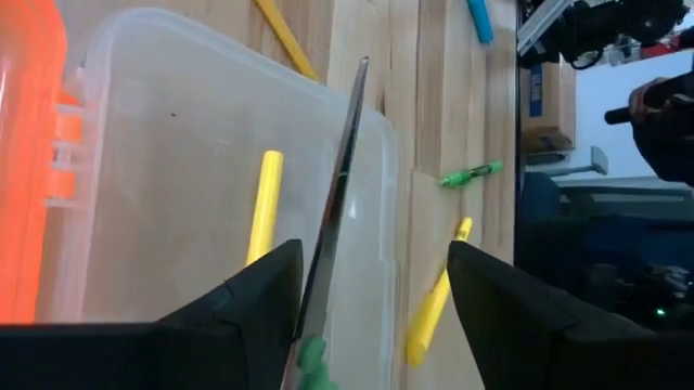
Input: To get the yellow marker @ <429, 312> sliding away from the bright orange lid @ <33, 28>, which side of it do I hit, right or left, camera view?
Output: Left.
Input: Which way, right or left, would the bright orange lid @ <33, 28> travel in the picture if someone kicked it straight away from the yellow marker @ <429, 312>?
Output: Left.
